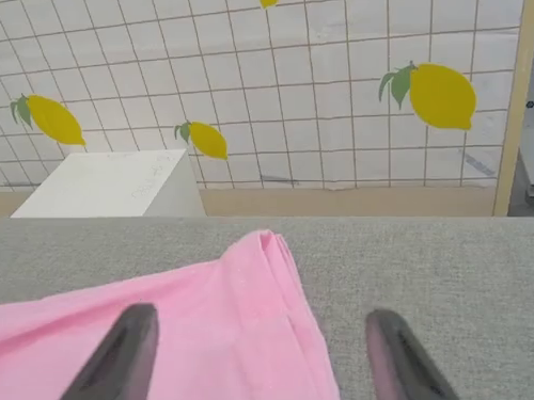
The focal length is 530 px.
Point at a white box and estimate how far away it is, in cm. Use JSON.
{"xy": [114, 185], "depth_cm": 78.0}
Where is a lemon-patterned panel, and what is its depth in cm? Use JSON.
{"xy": [200, 30], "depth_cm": 69.1}
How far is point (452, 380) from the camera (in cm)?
17.3
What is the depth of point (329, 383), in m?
0.175
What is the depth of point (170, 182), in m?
0.776
